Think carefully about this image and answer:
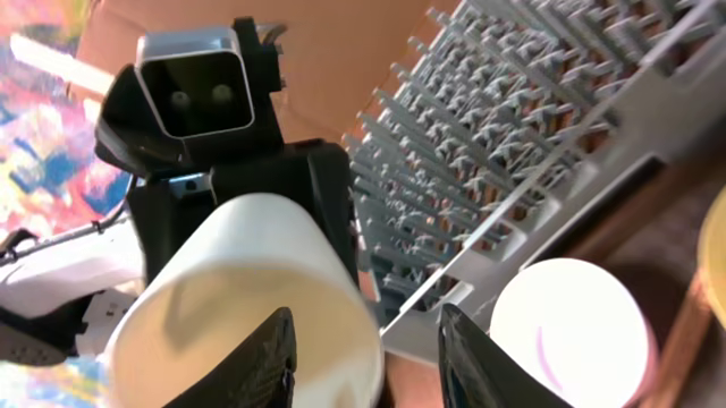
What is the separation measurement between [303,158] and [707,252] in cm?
27.4

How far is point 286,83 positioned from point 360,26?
0.703 feet

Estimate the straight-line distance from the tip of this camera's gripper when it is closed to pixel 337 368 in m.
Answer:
0.03

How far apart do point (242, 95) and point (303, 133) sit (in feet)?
2.57

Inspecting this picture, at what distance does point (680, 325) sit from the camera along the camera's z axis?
25.7 cm

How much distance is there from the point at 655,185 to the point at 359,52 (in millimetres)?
700

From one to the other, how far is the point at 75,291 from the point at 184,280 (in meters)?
0.31

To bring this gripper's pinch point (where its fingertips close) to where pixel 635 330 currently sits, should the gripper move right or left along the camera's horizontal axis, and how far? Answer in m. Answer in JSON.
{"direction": "right", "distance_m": 0.186}

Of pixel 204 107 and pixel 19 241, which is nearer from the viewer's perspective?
pixel 204 107

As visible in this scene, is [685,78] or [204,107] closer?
[204,107]

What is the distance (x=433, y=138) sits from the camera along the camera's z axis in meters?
0.59

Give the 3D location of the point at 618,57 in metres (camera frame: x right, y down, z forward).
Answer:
(0.255, -0.143, 0.359)

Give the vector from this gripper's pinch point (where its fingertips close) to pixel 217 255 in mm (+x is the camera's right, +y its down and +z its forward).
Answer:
(-40, -20, 9)

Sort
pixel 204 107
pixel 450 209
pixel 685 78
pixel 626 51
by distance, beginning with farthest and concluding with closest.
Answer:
pixel 450 209 > pixel 626 51 > pixel 685 78 > pixel 204 107

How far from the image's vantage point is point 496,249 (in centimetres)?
33.6

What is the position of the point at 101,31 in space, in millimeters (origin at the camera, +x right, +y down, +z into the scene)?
(-536, -356, 757)

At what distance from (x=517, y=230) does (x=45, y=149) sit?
1044 mm

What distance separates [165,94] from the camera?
0.16 m

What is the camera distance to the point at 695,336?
248 mm

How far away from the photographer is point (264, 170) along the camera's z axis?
7.34 inches

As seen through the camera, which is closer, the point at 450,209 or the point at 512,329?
the point at 512,329

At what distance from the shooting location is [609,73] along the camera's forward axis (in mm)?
369

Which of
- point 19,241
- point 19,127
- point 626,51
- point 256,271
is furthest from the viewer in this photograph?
point 19,127

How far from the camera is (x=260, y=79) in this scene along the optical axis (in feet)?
0.56

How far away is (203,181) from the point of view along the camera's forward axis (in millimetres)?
195

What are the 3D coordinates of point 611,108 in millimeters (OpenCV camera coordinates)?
(182, -68, 264)

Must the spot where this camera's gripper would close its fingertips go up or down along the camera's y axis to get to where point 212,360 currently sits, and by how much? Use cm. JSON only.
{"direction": "down", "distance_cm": 1.9}
